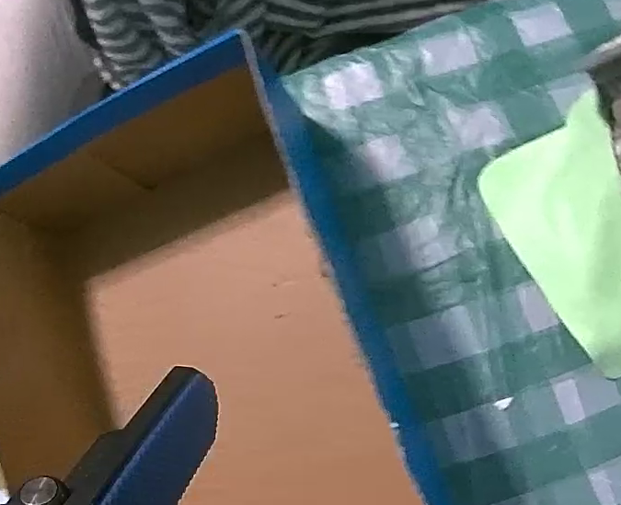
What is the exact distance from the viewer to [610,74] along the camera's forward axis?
0.24m

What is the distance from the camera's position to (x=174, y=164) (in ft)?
1.23

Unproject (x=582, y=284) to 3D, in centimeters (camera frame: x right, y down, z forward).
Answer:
(14.5, 1.9, 27.8)

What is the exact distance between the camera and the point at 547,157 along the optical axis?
0.32 metres

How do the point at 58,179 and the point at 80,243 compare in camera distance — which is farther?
the point at 80,243

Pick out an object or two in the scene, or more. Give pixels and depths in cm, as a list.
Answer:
- open blue cardboard box (174, 304): 37.8 cm

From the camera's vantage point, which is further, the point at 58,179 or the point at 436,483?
the point at 58,179

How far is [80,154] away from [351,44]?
36.8cm

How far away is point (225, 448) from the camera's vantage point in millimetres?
348

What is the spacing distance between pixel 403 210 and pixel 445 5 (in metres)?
0.32

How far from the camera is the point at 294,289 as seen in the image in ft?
1.16

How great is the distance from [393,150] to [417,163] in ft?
0.06

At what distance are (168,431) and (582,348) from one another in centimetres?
26.8

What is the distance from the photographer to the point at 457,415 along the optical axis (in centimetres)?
31.1

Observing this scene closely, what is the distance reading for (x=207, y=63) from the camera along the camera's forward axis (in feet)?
0.95

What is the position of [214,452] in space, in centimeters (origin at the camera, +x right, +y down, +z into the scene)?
(-6.7, 12.9, 35.0)

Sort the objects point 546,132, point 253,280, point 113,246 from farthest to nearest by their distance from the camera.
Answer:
1. point 113,246
2. point 253,280
3. point 546,132

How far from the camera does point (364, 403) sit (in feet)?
1.07
